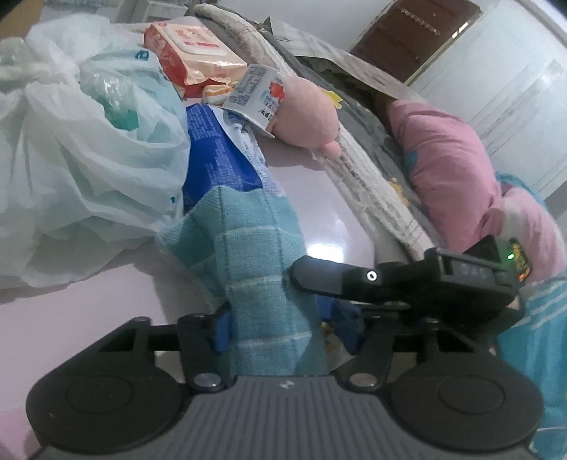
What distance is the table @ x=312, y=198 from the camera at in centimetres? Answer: 28.5 centimetres
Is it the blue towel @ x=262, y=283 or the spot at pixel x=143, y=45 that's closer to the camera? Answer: the blue towel @ x=262, y=283
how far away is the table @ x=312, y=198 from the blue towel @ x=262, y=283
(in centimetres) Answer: 17.8 centimetres
